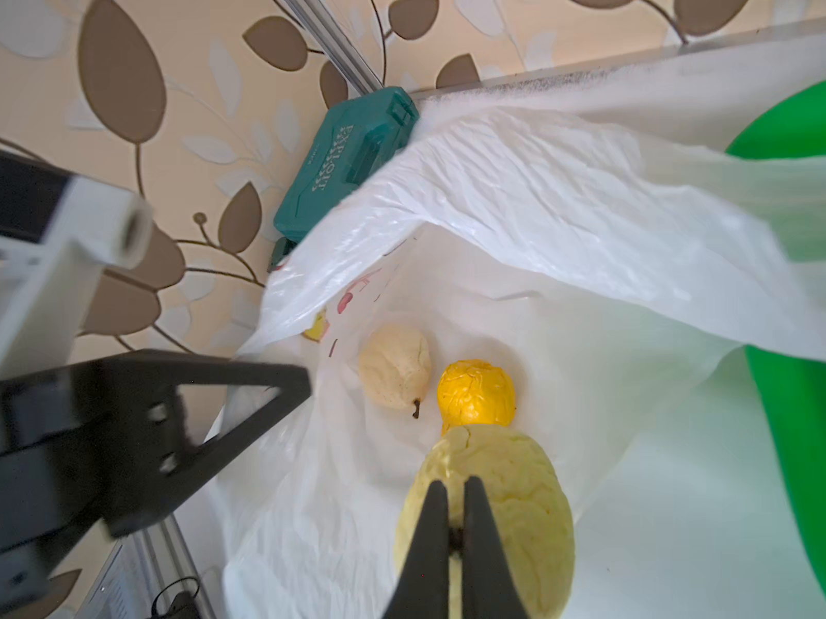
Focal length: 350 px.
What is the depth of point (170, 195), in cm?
49.5
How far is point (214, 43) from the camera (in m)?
0.497
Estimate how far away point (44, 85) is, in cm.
39.1
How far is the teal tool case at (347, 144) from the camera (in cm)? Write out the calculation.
Actual span ≈ 27.1 cm
Edges: (278, 209), (405, 92)
Span in the image = √((405 − 278)² + (209 − 92)²) = 173 px
Distance from the camera = focal length × actual span ÷ span in the image = 350 × 27.1 ÷ 173 = 54.8 cm
